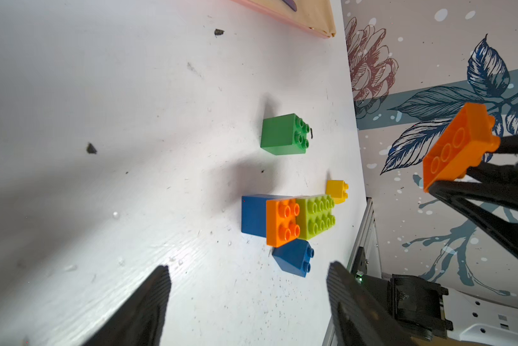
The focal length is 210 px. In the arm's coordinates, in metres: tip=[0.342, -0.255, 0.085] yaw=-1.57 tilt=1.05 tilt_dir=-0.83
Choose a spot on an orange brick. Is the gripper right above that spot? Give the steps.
Orange brick: pixel (466, 139)
Where the gripper would land: (160, 246)
Offset right in the picture ≈ 0.106 m
Offset up in the picture ≈ 0.061 m
Picture right, in the arm's axes = (cos(yaw), sin(yaw)) = (cos(-1.57), sin(-1.57)) = (0.001, -1.000)
Picture up, in the arm's axes = (-sin(yaw), cos(yaw)) = (1.000, 0.001)
Move = offset right × picture right + offset up × picture up = 0.106 × (0.001, -1.000) + 0.061 × (1.000, 0.001) = (0.061, -0.106) m
Goal = tip + move = (0.342, -0.255) + (0.061, -0.106) = (0.403, -0.361) m
Distance to move = √(0.061² + (-0.106)²) = 0.122 m
Lined up (within 0.02 m)? 0.122 ≥ 0.02, so no
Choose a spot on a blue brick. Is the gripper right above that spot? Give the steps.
Blue brick: pixel (293, 255)
Where the gripper would land: (160, 246)
Offset right in the picture ≈ 0.144 m
Offset up in the picture ≈ -0.033 m
Picture right, in the arm's axes = (cos(yaw), sin(yaw)) = (cos(-1.57), sin(-1.57)) = (0.001, -1.000)
Picture up, in the arm's axes = (-sin(yaw), cos(yaw)) = (1.000, 0.001)
Move = offset right × picture right + offset up × picture up = 0.144 × (0.001, -1.000) + (-0.033) × (1.000, 0.001) = (-0.033, -0.144) m
Goal = tip + move = (0.342, -0.255) + (-0.033, -0.144) = (0.309, -0.399) m
Distance to move = √((-0.033)² + (-0.144)²) = 0.148 m
Lined up (within 0.02 m)? 0.148 ≥ 0.02, so no
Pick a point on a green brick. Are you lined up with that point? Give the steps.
Green brick: pixel (284, 139)
Where the gripper would land: (160, 246)
Offset right in the picture ≈ 0.110 m
Offset up in the picture ≈ 0.079 m
Picture right, in the arm's axes = (cos(yaw), sin(yaw)) = (cos(-1.57), sin(-1.57)) = (0.001, -1.000)
Picture up, in the arm's axes = (-sin(yaw), cos(yaw)) = (1.000, 0.001)
Move = offset right × picture right + offset up × picture up = 0.110 × (0.001, -1.000) + 0.079 × (1.000, 0.001) = (0.079, -0.110) m
Goal = tip + move = (0.342, -0.255) + (0.079, -0.110) = (0.421, -0.365) m
Distance to move = √(0.079² + (-0.110)²) = 0.135 m
Lined up (within 0.02 m)? 0.135 ≥ 0.02, so no
